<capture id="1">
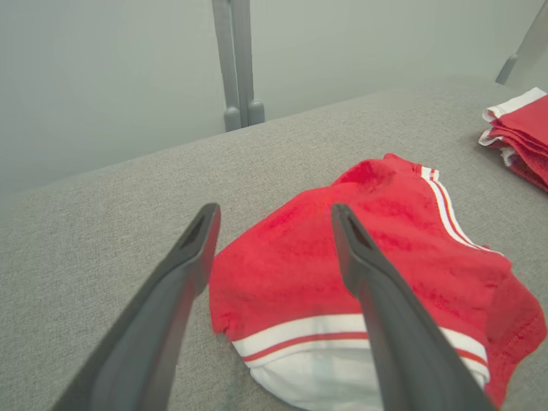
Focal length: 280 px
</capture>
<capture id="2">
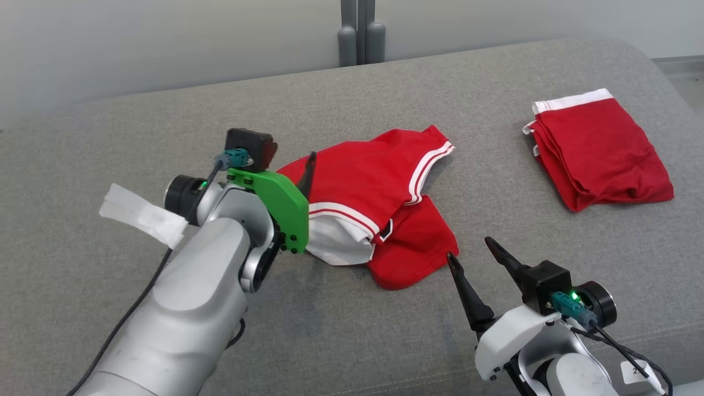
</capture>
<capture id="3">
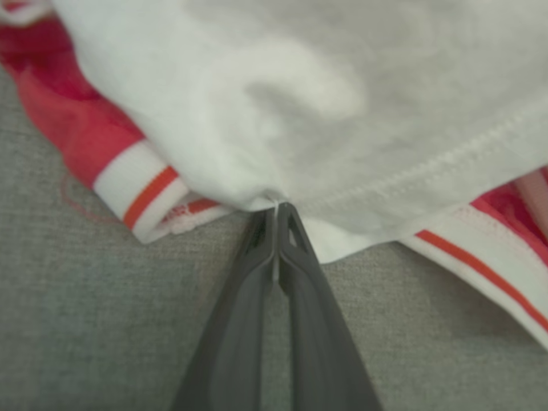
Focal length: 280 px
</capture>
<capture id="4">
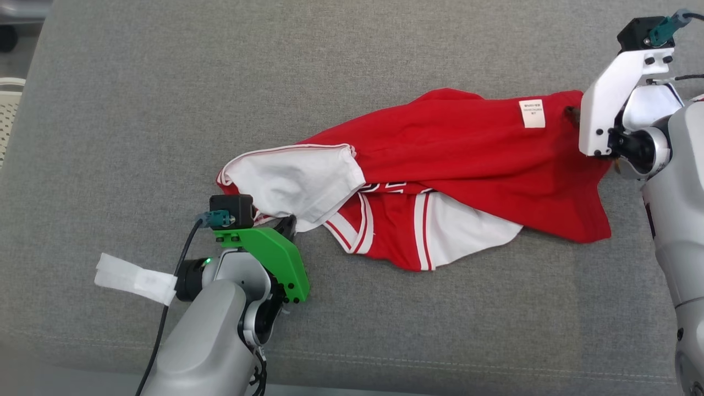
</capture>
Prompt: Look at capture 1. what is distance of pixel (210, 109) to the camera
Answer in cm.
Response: About 66.1 cm.

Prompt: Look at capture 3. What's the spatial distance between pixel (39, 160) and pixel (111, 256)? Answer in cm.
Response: About 3.1 cm.

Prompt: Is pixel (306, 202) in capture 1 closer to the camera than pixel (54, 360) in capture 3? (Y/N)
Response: N.

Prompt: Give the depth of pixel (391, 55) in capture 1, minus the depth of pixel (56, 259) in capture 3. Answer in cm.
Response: 71.7 cm.

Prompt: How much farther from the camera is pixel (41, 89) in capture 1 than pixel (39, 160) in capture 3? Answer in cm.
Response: 40.5 cm.

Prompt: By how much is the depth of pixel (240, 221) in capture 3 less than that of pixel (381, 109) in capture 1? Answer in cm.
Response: 36.3 cm.

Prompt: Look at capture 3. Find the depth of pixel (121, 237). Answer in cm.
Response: About 7.4 cm.

